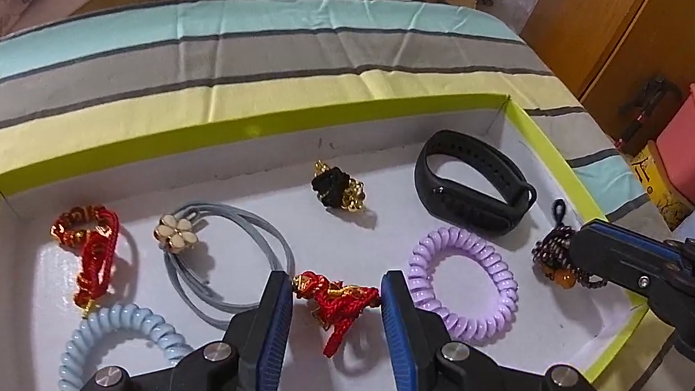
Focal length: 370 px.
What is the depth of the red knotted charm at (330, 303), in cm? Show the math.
Physical size ≈ 2.5 cm
Edges: (298, 275), (352, 323)
Size in pixels = √((352 - 298)² + (323 - 275)²) = 72 px
Distance = focal length · physical size / size in pixels = 370 · 2.5 / 72 = 12.8 cm
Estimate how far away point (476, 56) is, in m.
0.289
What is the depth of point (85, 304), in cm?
10.7
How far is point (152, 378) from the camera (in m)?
0.071
